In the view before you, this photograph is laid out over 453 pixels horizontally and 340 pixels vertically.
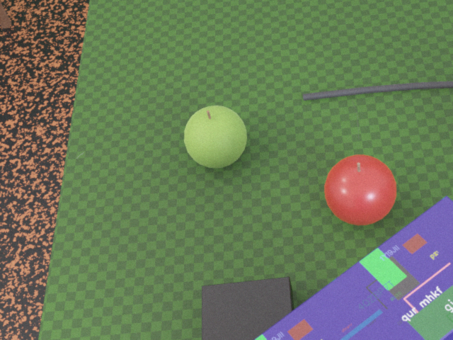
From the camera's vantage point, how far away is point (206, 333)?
62.2 cm

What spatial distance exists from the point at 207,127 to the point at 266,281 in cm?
15.8

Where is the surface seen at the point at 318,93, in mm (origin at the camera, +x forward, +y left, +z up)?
(775, -93, 77)

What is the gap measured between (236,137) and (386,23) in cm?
23.3

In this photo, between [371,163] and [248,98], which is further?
[248,98]

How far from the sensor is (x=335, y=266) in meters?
0.664

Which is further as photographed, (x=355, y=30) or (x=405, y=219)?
(x=355, y=30)

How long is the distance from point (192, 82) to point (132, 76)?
0.233ft

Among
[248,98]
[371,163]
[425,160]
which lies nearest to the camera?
[371,163]

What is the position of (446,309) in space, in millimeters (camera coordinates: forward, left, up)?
(390, -112, -71)

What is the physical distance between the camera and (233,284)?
2.113 ft

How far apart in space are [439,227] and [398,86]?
14.42 inches

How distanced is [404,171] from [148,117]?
0.882 feet

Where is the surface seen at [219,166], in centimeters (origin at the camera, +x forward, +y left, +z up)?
(72.9, 0.7, 0.3)

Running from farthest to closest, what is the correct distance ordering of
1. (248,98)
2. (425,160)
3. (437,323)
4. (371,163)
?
(248,98), (425,160), (371,163), (437,323)

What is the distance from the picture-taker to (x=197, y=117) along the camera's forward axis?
2.366ft

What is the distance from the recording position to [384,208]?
65.1 centimetres

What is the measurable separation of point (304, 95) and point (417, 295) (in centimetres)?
40.4

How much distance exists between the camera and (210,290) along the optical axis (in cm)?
64.4

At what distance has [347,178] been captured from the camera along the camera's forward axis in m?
0.649

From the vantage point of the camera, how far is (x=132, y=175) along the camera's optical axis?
2.503 feet

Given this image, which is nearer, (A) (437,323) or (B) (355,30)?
(A) (437,323)

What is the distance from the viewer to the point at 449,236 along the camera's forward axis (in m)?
0.414
